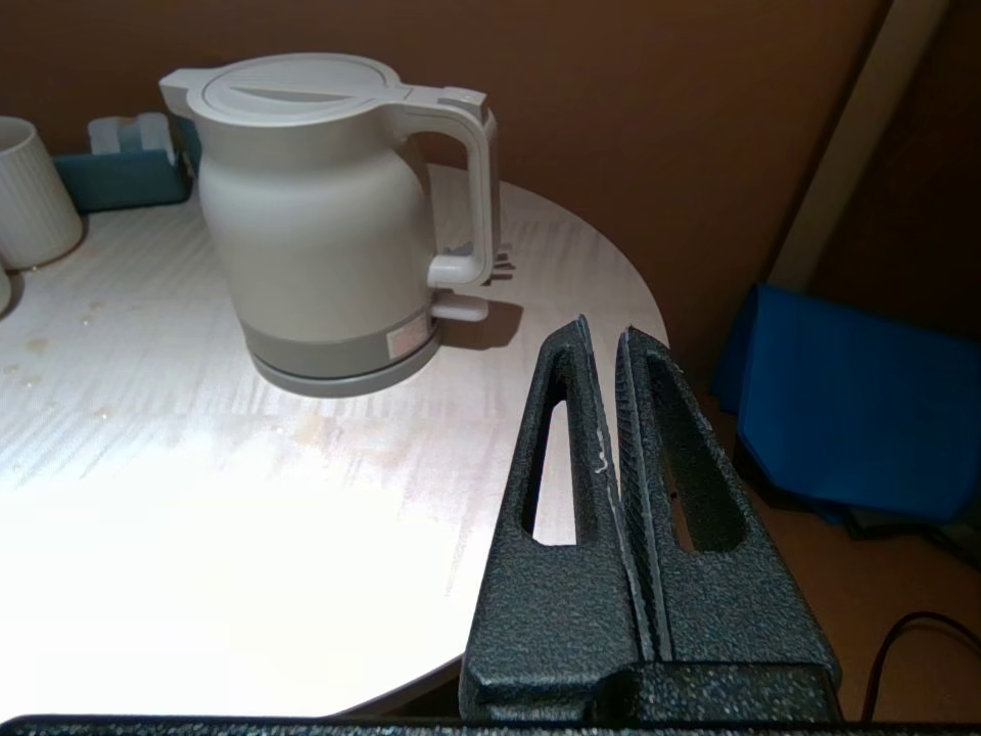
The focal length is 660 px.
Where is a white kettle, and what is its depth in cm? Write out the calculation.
Pixel: (311, 204)
Opposite edges: (216, 251), (494, 157)
Size in pixels = √((494 - 216)² + (251 - 157)²) = 293 px
Actual size ≈ 16.5 cm
Distance from the camera = focal length × actual size / size in pixels = 660 × 16.5 / 293 = 37.2 cm
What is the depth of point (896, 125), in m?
0.64
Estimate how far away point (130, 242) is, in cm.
53.6
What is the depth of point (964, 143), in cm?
62.0
